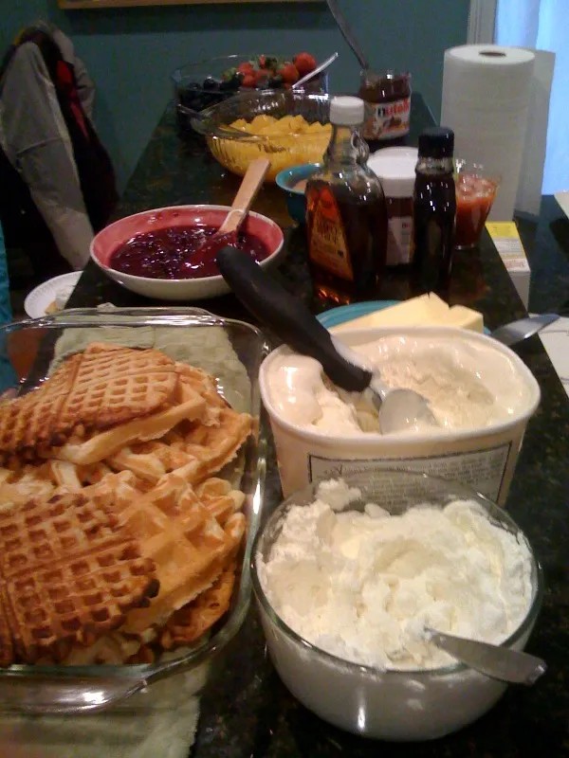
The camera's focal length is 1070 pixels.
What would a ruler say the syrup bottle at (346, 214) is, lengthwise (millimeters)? 185
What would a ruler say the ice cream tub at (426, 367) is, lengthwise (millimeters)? 181
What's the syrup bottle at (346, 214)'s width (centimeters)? 7.2
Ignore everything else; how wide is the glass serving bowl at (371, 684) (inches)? 6.0
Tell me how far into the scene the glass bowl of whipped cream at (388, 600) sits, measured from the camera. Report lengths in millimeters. 618
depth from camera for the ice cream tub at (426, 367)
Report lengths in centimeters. 76.5
